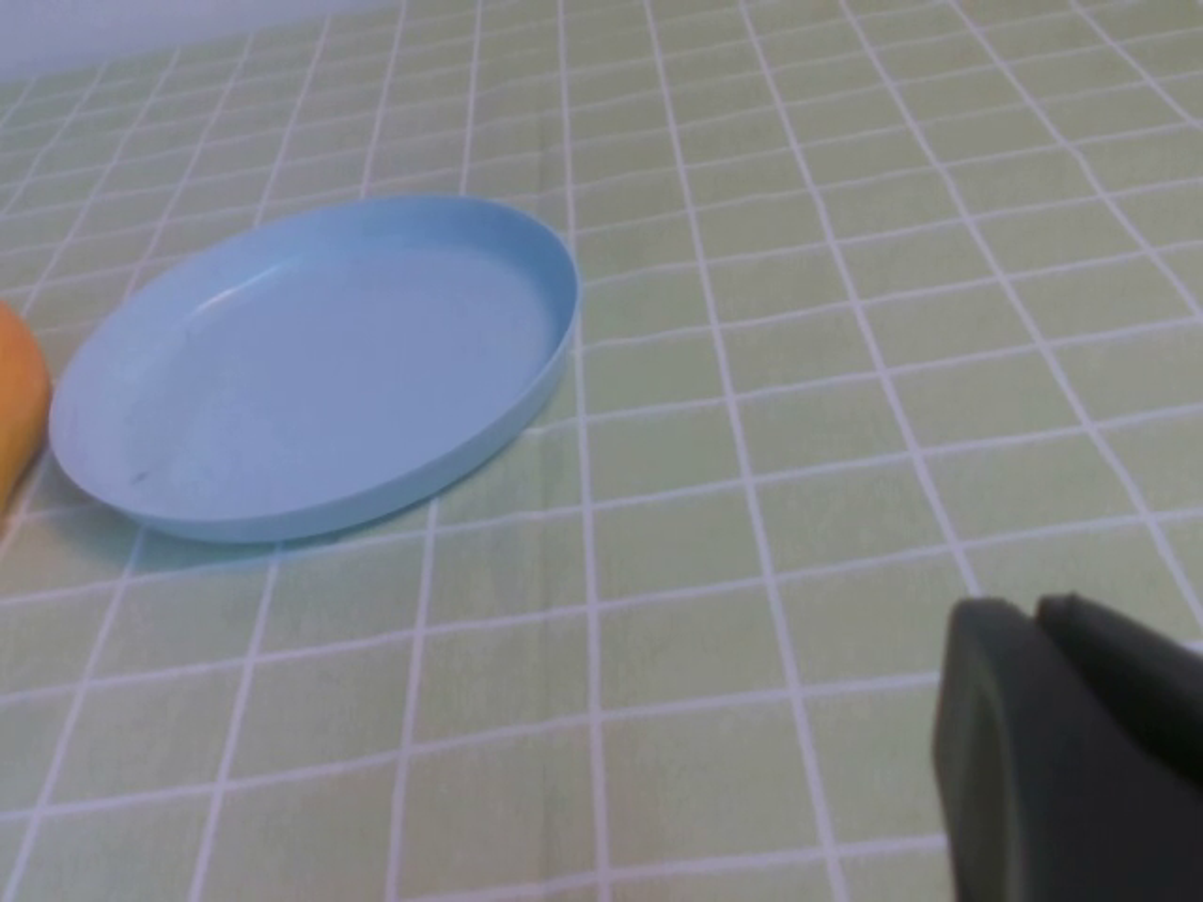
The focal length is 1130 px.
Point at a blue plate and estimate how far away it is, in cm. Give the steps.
Location: (322, 356)
Edges: (55, 457), (578, 291)
Span in the image = √((578 − 55)² + (457 − 291)²) = 549 px
Actual span ≈ 18.0 cm
Distance from the camera = focal length × actual span ÷ span in the image = 1130 × 18.0 ÷ 549 = 37.0 cm
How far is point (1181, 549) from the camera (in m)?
0.29
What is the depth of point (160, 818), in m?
0.27
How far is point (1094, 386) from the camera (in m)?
0.34
